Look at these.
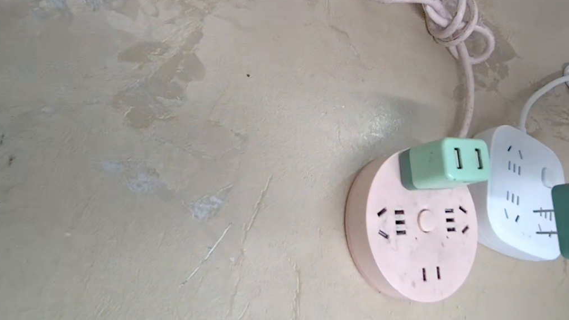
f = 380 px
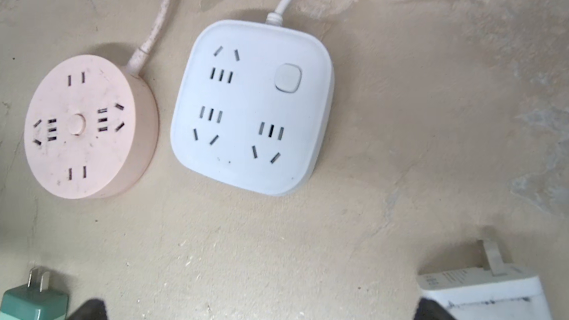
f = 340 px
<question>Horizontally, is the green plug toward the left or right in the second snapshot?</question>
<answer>Left.</answer>
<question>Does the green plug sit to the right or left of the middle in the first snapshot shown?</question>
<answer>Right.</answer>
